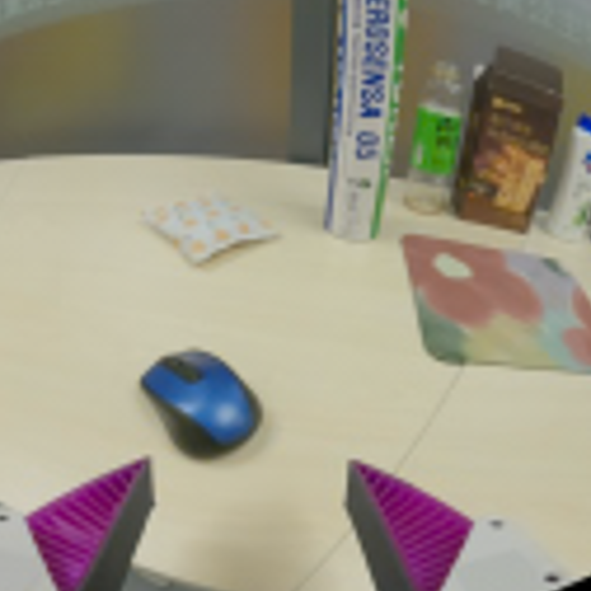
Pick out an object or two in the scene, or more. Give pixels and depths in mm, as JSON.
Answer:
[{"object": "pink patterned mouse mat", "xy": [508, 302], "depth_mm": 396}, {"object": "green pack", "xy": [443, 138], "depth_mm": 473}, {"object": "pale table", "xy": [7, 307], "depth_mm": 336}, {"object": "brown box", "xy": [513, 138], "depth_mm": 454}, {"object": "blue computer mouse", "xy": [199, 396], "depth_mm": 243}, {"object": "blue-white carton", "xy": [579, 185], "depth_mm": 481}]

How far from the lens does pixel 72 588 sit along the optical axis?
0.216 feet

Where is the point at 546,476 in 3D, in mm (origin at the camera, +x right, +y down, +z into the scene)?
(194, 131, 242)

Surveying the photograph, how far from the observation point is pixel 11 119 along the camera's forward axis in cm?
73.5

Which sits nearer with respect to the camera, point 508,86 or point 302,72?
point 508,86

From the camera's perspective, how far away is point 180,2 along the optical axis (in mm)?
574

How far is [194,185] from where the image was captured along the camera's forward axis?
563 millimetres

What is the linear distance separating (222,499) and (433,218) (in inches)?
17.86

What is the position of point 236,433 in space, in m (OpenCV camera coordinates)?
(-0.034, 0.083, 0.236)

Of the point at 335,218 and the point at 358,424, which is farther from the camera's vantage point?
the point at 335,218

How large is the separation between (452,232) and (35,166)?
727 mm

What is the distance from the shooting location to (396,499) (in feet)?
0.414

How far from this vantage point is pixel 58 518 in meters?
0.095

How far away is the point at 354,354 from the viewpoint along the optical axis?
0.329 metres

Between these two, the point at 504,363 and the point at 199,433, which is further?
the point at 504,363

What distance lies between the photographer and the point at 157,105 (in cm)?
71.1

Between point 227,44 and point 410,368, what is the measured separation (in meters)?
0.625

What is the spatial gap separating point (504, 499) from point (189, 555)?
0.208 metres
